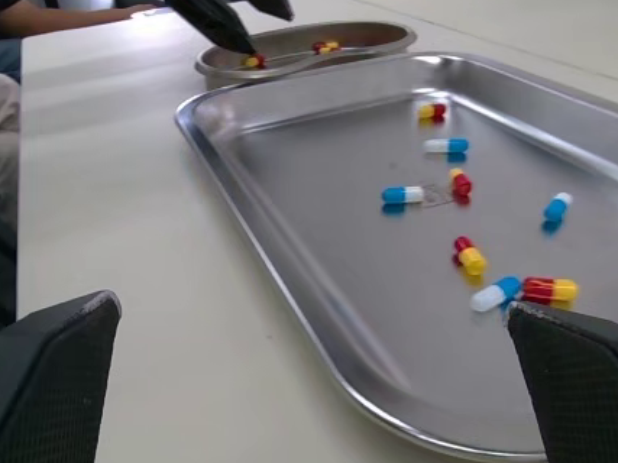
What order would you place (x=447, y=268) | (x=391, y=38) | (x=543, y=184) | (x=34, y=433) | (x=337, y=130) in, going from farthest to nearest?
1. (x=391, y=38)
2. (x=337, y=130)
3. (x=543, y=184)
4. (x=447, y=268)
5. (x=34, y=433)

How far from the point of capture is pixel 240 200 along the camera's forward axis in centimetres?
24.6

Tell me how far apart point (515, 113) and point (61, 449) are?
34.0 cm

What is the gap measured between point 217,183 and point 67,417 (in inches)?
7.71

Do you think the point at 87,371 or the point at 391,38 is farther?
the point at 391,38

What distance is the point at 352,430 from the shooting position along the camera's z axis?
167 mm

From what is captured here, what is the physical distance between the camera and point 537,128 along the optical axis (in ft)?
1.112

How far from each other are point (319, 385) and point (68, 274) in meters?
0.136

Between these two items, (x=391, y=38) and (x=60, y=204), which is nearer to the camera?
(x=60, y=204)

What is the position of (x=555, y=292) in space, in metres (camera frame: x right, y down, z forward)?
(0.089, 0.022, 0.208)

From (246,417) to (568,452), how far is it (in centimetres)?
11.1

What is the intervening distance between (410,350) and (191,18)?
0.338 m

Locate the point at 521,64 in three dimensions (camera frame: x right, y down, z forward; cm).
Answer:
(17.0, -13.4, 47.4)

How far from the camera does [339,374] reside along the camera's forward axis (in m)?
0.152

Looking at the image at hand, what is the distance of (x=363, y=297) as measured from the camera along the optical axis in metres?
0.222

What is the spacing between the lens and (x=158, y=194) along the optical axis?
0.315m

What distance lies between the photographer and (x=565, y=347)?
0.086m

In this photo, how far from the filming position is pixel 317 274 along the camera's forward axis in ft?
0.776

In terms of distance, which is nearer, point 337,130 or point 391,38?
point 337,130

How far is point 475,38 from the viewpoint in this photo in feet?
1.819

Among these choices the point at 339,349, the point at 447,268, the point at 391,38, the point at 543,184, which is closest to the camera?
the point at 339,349

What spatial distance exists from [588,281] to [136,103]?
1.161ft

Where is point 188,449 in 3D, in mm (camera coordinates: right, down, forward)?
(-37, 66, 165)
